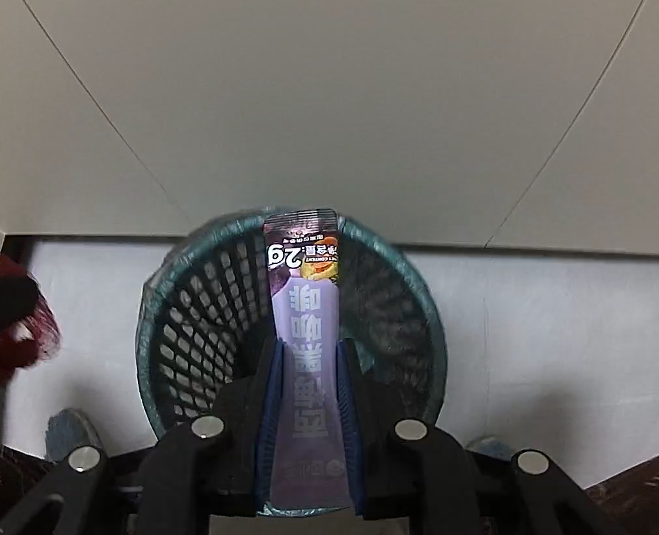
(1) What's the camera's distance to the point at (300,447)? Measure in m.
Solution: Estimated at 0.120 m.
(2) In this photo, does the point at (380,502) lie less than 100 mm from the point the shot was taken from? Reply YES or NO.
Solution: YES
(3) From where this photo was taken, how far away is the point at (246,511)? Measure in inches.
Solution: 2.5 in from the camera.
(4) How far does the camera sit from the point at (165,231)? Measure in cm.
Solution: I'd estimate 52.9 cm.
